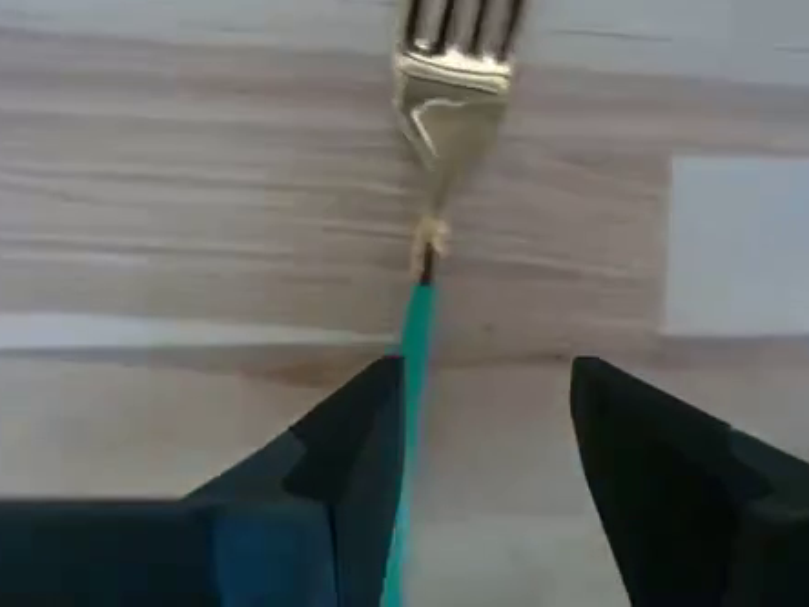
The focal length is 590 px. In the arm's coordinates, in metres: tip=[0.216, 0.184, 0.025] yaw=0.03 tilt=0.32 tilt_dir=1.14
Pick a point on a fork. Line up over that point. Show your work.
Fork: pixel (458, 57)
Where the gripper would land: (474, 363)
Error right in the picture ≈ -0.004 m
Error up in the picture ≈ 0.066 m
Picture right, in the arm's axes = (cos(yaw), sin(yaw)) = (cos(0.03), sin(0.03)) = (1.000, 0.030)
Picture up, in the arm's axes = (-sin(yaw), cos(yaw)) = (-0.030, 1.000)
Move = error right * picture right + error up * picture up = -0.004 * (1.000, 0.030) + 0.066 * (-0.030, 1.000) = (-0.006, 0.066) m
Target = tip + move = (0.216, 0.184) + (-0.006, 0.066) = (0.210, 0.250) m
Length of the move = sqrt((-0.006)^2 + 0.066^2) = 0.066 m
Lined up before moving (within 0.02 m)? 0.066 >= 0.02, so no
